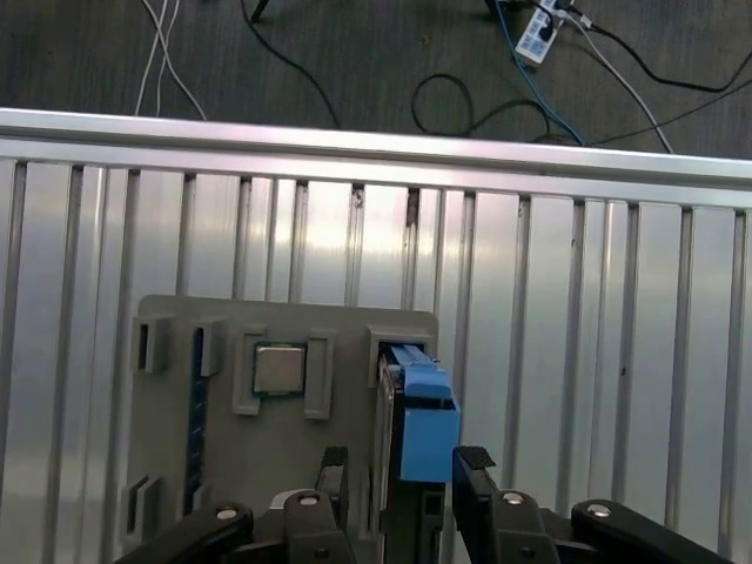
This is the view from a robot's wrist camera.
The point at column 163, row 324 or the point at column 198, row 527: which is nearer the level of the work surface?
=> It's the point at column 163, row 324.
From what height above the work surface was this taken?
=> The camera is at 331 millimeters.
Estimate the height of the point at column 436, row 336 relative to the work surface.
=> It's 0 millimeters up.
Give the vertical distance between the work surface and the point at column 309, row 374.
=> Its height is 17 millimeters.
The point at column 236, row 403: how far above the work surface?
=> It's 21 millimeters up.
